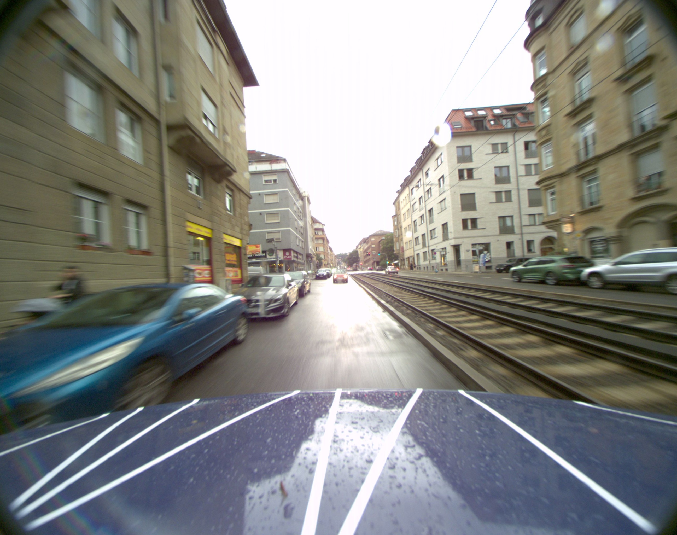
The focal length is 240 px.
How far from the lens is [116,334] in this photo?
9.46 ft

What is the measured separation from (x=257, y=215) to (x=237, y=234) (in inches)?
756

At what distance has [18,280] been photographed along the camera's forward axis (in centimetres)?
499

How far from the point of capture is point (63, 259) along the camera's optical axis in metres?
5.88

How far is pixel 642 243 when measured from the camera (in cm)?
1315

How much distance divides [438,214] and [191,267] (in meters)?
36.4

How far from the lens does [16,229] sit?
5015 mm

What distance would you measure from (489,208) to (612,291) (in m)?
25.7

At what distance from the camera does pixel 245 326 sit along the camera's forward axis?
17.5ft

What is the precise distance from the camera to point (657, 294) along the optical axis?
378 inches

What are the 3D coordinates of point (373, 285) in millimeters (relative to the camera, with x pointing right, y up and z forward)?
(2963, -1375, 20873)

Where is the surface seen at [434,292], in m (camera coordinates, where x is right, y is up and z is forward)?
(5.37, -1.27, 13.53)

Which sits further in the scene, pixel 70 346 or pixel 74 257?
pixel 74 257

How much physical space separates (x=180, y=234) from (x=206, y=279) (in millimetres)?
2919

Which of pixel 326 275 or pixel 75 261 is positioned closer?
pixel 75 261

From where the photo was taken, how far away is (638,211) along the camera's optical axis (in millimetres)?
12756

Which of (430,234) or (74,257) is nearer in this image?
(74,257)

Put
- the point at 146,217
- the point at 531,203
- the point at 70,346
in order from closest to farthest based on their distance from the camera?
the point at 70,346 < the point at 146,217 < the point at 531,203

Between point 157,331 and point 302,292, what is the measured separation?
32.5 feet

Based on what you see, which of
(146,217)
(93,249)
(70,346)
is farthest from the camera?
(146,217)

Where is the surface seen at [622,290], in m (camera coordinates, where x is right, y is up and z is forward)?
(12.97, -0.94, 10.92)

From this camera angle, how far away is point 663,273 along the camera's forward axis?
8.51 m

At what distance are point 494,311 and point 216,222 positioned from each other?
44.7ft
